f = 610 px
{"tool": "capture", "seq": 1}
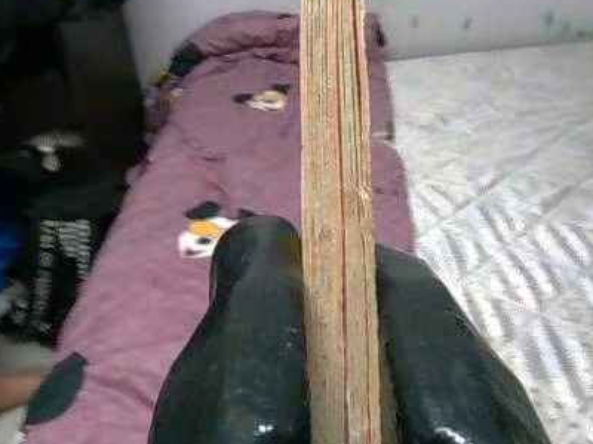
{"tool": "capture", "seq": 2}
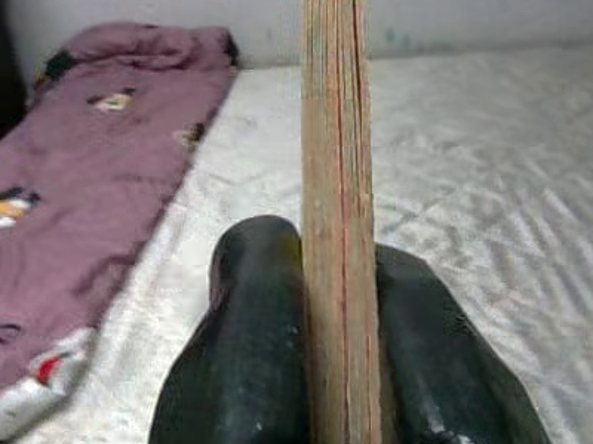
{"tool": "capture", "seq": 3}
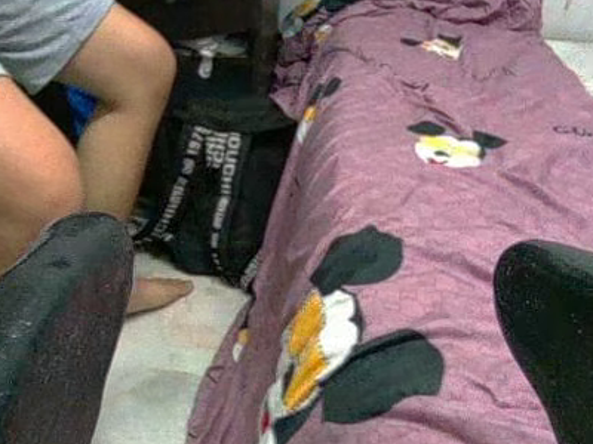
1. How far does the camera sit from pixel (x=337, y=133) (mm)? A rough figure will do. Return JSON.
{"answer_mm": 864}
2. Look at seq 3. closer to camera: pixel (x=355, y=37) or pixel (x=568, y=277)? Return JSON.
{"answer": "pixel (x=568, y=277)"}
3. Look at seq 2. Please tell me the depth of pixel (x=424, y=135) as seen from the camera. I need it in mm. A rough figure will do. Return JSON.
{"answer_mm": 1135}
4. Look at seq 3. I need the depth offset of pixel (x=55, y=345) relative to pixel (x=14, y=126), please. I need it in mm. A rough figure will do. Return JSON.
{"answer_mm": -507}
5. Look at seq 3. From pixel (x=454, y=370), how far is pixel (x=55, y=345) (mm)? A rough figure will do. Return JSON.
{"answer_mm": 417}
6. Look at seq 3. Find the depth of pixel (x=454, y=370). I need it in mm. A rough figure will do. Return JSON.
{"answer_mm": 448}
